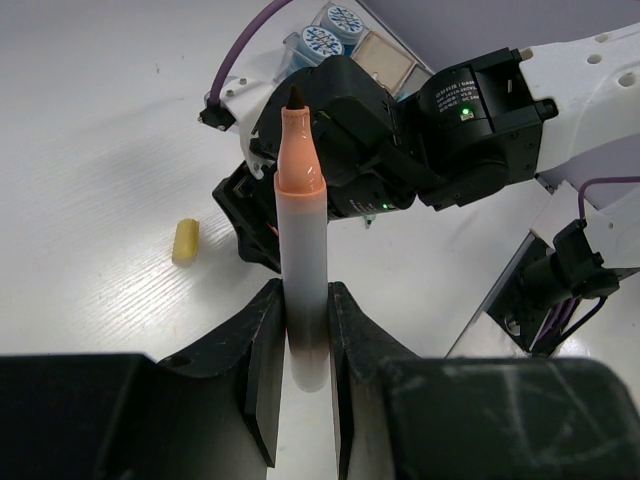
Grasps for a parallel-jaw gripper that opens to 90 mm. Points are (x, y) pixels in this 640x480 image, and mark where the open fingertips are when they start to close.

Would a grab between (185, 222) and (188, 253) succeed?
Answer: No

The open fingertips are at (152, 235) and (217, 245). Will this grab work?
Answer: Yes

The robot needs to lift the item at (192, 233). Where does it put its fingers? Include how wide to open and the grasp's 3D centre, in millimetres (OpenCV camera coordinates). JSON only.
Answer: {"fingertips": [[163, 239], [207, 246]], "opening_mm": 43, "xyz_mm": [-141, -3, 399]}

